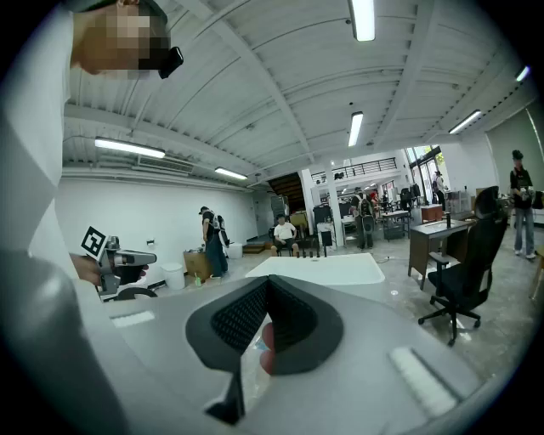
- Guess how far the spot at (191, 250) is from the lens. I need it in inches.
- Roughly 116.1 in from the viewpoint.
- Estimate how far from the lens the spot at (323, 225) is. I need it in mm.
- Approximately 3339 mm.
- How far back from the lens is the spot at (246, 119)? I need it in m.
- It's about 1.790 m away.
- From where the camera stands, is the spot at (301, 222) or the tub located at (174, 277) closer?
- The tub located at (174, 277) is in front.
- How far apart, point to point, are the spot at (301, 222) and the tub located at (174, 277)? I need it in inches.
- Straight line: 146.1 in.
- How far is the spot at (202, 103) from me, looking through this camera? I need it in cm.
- Its depth is about 126.9 cm.
